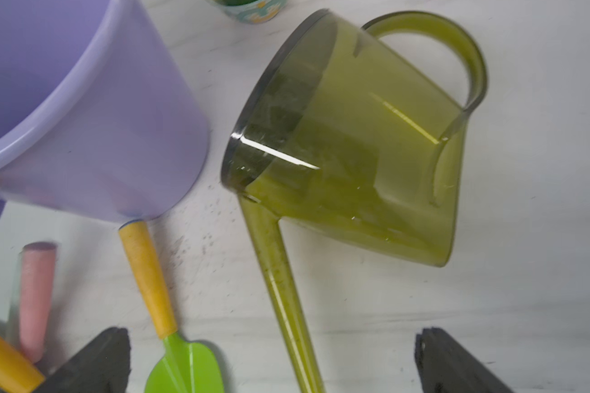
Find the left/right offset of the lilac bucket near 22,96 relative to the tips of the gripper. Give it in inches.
The lateral move that lines the hand up with the lilac bucket near 22,96 is 10.0 in left.
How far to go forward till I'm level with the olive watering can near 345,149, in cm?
In the pointing direction, the distance still to close between the jaws and the olive watering can near 345,149 is 12.4 cm.
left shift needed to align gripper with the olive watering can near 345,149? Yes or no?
No.
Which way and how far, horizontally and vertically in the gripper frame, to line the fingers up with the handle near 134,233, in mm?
The in-plane displacement from the gripper axis to the handle near 134,233 amounts to 131 mm left and 86 mm down.
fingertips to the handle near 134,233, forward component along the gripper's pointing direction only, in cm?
The along-axis distance from the fingertips to the handle near 134,233 works out to 16.4 cm.
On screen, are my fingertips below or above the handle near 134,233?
In the camera image, the fingertips are below the handle near 134,233.
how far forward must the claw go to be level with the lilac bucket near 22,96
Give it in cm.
The gripper's remaining advance to be level with the lilac bucket near 22,96 is 23.8 cm.
